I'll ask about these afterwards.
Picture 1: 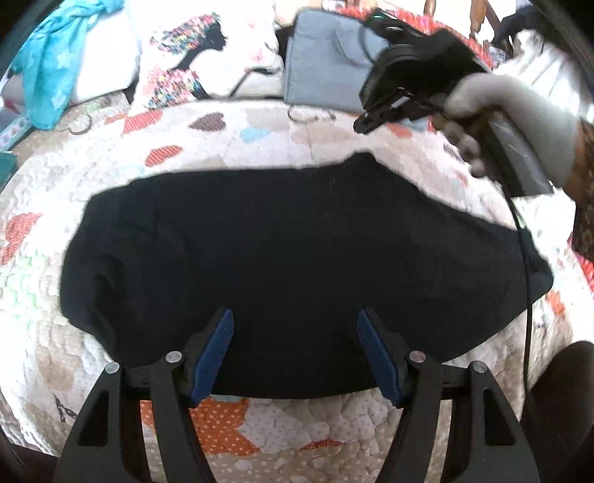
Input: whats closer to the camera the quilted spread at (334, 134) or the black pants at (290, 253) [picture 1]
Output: The black pants
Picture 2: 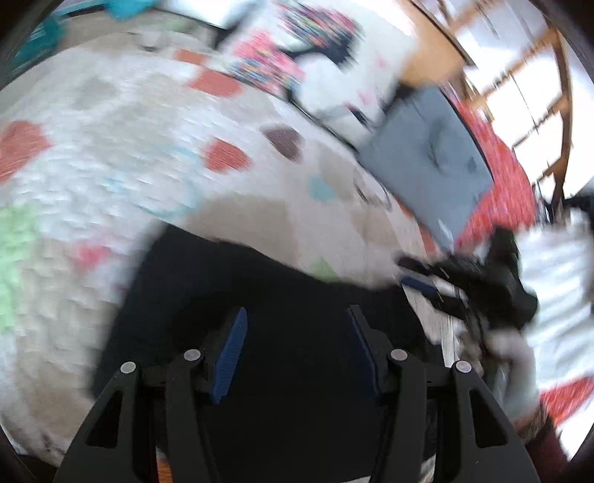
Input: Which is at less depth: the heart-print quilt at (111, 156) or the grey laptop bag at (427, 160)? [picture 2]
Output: The heart-print quilt
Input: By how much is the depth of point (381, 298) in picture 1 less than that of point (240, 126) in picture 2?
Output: 12.7 centimeters
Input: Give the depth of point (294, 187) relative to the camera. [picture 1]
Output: 20.4 centimeters
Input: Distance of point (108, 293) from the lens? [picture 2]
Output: 11.1 centimeters
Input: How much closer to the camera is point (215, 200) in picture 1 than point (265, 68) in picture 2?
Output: 13.7 centimeters
